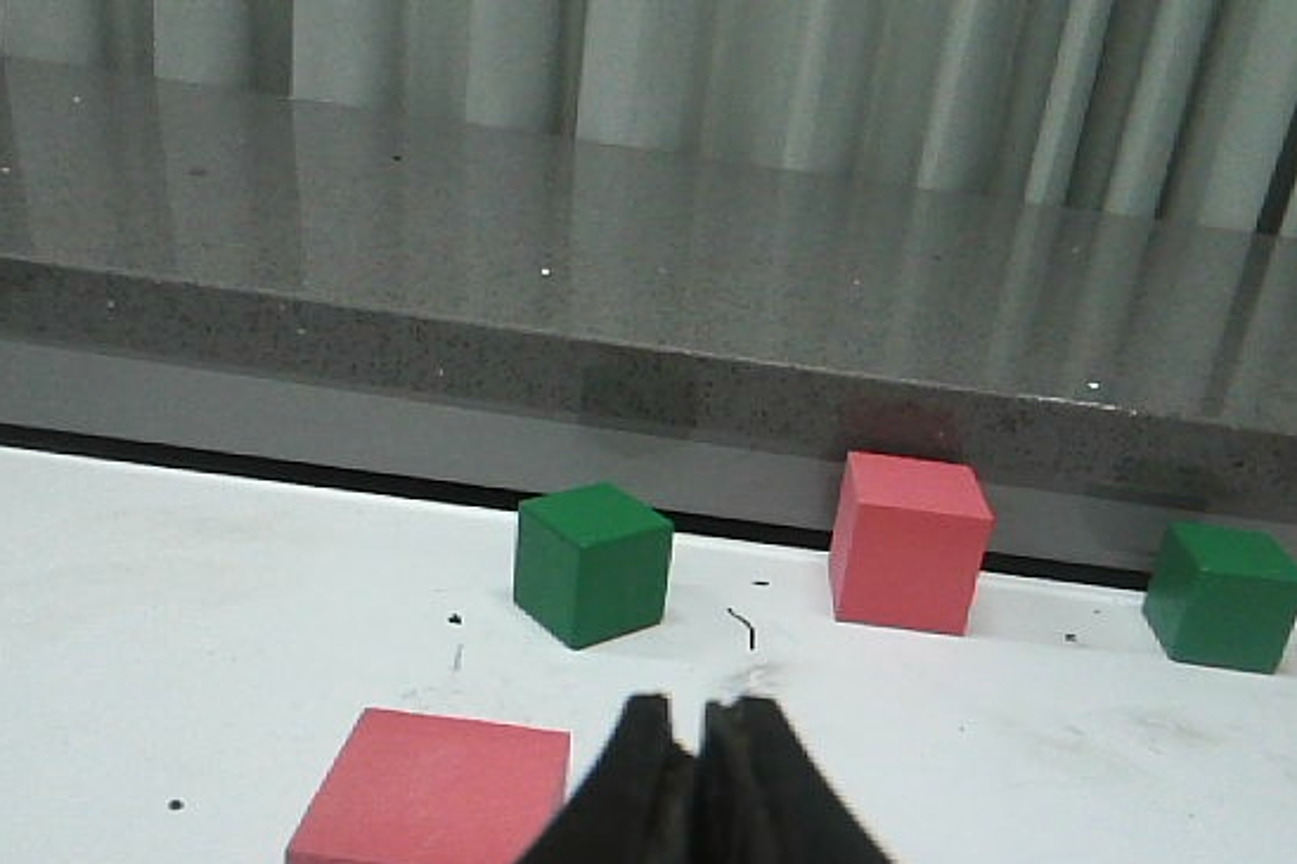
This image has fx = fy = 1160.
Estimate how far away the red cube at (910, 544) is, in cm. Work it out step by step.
Real size ≈ 7.8 cm
Edge pixels: (901, 625), (921, 461)
Size in the image = √((921 − 901)² + (625 − 461)²) = 165 px
Distance = focal length × real size / size in the image = 1160 × 7.8 / 165 = 54.8 cm
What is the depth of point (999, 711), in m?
0.476
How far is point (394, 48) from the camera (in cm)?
113.2
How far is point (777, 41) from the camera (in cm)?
109.8
